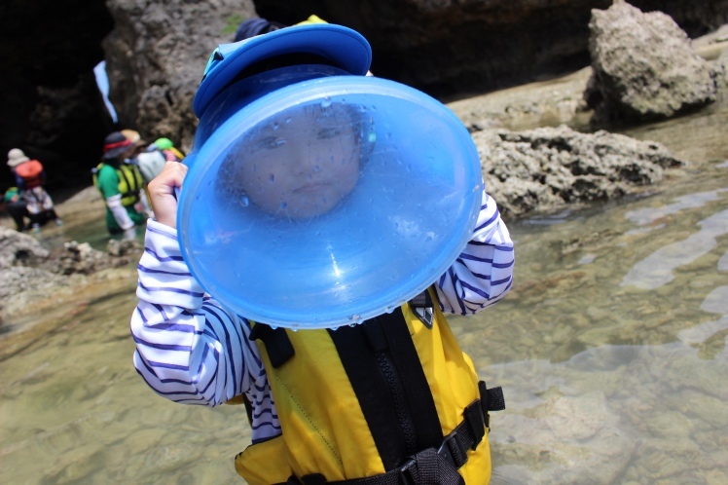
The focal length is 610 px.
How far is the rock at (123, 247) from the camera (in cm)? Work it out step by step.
Edge pixels: (106, 248), (141, 247)
Real span ≈ 33.6 cm
Apparent span = √((141 − 106)² + (248 − 247)²) = 35 px
Distance = focal length × real span / apparent span = 610 × 33.6 / 35 = 585.6 cm
